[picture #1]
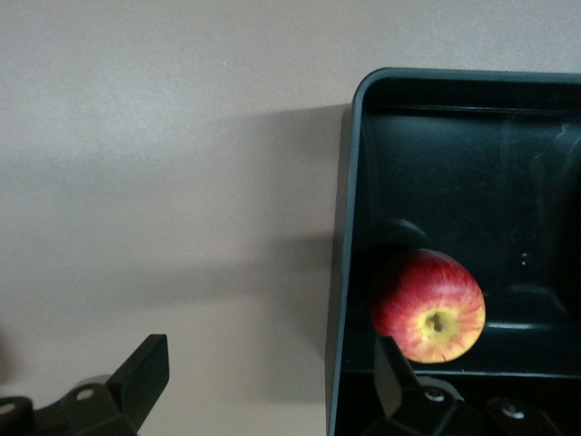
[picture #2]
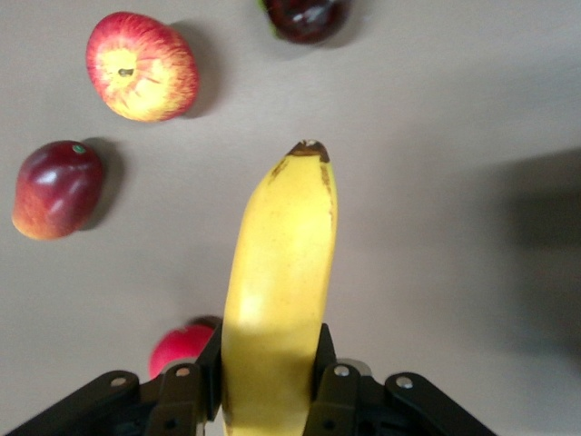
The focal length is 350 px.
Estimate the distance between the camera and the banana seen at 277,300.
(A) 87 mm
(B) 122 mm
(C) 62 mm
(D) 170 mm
(B) 122 mm
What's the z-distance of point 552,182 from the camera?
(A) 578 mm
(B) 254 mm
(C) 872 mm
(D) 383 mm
(B) 254 mm
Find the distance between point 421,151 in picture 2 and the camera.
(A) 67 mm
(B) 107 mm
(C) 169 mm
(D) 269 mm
(D) 269 mm
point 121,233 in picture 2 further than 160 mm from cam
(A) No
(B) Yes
(B) Yes
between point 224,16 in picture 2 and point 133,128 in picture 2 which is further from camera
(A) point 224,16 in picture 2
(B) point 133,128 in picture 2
(B) point 133,128 in picture 2
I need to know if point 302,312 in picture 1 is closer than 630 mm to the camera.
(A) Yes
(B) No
(A) Yes
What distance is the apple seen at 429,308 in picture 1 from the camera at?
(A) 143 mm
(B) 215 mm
(B) 215 mm
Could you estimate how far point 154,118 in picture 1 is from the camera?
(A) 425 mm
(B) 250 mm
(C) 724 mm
(B) 250 mm
